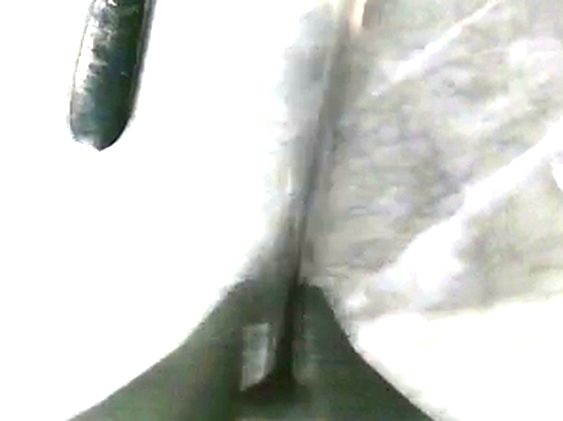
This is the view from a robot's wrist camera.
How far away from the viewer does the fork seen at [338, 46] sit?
13.0 centimetres
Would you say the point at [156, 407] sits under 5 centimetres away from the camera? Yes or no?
no
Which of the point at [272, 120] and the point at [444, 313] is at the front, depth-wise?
the point at [272, 120]
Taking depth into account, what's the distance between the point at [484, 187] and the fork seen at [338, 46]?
4.0 centimetres
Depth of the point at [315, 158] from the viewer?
13.9 centimetres
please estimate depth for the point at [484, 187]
14.4 centimetres
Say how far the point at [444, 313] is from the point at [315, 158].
4.5 centimetres
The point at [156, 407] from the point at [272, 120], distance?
6.4 centimetres
